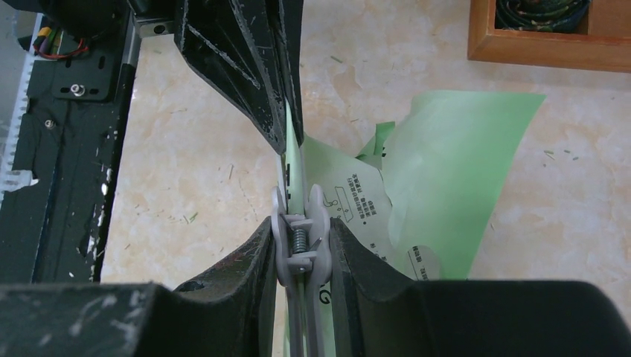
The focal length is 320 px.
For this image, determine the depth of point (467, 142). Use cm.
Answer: 17.8 cm
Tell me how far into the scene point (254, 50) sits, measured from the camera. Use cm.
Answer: 14.7 cm
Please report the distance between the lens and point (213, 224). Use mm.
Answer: 336 mm
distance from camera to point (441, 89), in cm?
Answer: 33.7 cm
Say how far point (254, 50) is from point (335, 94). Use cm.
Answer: 20.9 cm
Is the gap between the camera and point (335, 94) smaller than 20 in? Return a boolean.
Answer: true
